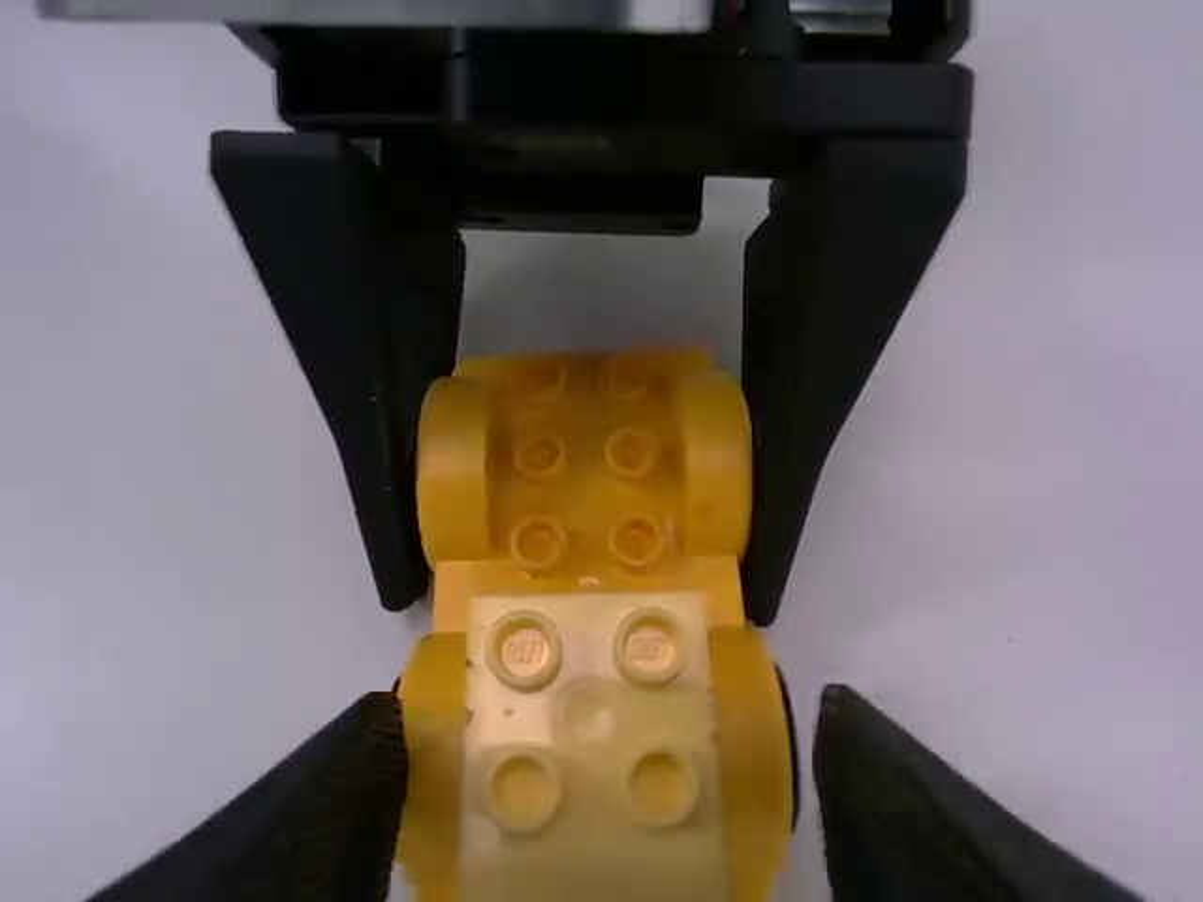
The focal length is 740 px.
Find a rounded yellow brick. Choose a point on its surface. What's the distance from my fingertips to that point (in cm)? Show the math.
Where the fingertips would meet: at (609, 730), depth ≈ 9.5 cm
Rounded yellow brick: at (523, 653), depth ≈ 10.4 cm
Forward = object depth − fingertip depth = 10.4 − 9.5 = 0.9 cm
Right of the fingertips ≈ -1.2 cm
Down from the fingertips ≈ -0.8 cm
Straight-line distance = √(forward² + right² + down²) = √(0.9² + (-1.2)² + (-0.8)²) = 1.7 cm
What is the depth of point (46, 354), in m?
0.170
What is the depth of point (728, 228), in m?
0.185
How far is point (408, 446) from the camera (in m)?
0.121
